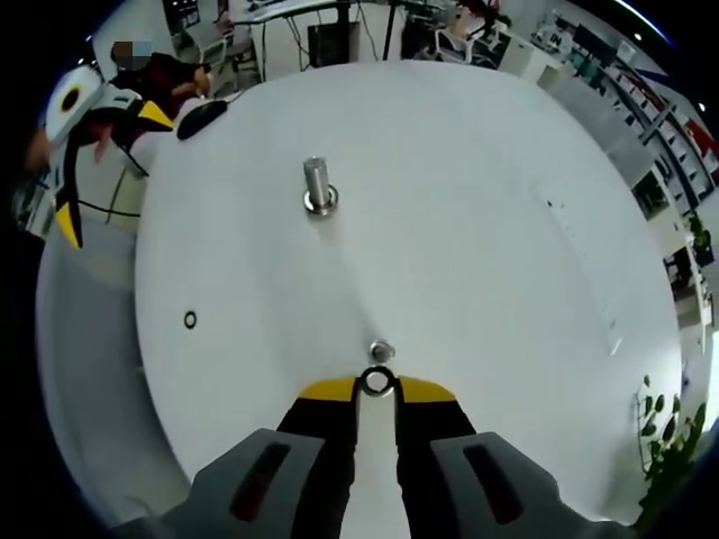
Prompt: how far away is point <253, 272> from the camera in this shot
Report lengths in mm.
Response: The depth is 215 mm.

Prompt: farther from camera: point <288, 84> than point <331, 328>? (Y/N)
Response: Y

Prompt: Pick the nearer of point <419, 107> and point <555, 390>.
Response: Pretty sure it's point <555, 390>.

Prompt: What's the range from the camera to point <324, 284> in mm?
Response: Around 215 mm.

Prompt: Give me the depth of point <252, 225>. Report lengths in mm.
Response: It's roughly 231 mm from the lens.

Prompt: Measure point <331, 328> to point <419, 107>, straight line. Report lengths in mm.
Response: 369 mm

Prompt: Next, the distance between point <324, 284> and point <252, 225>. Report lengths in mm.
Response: roughly 106 mm

